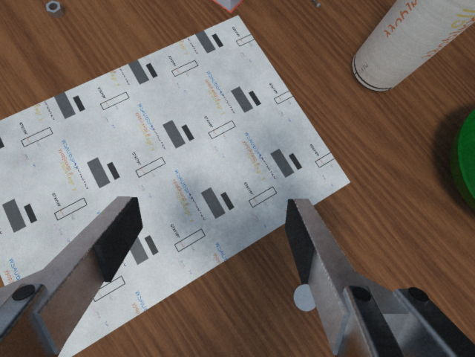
Q: lateral offset of the sheet of paper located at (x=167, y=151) from the end effector's fingertips. I need it in m. Use a full sentence.
Answer: The side offset from the fingertips to the sheet of paper works out to 0.052 m to the left.
Q: lateral offset of the coin from the end effector's fingertips. I need it in m. Use a full sentence.
Answer: The side offset from the fingertips to the coin works out to 0.068 m to the right.
Q: lateral offset of the nut from the end effector's fingertips. I need it in m. Use a full sentence.
Answer: The side offset from the fingertips to the nut works out to 0.172 m to the left.
Q: lateral offset of the bolt from the end effector's fingertips. I need it in m. Use a full sentence.
Answer: The side offset from the fingertips to the bolt works out to 0.100 m to the right.
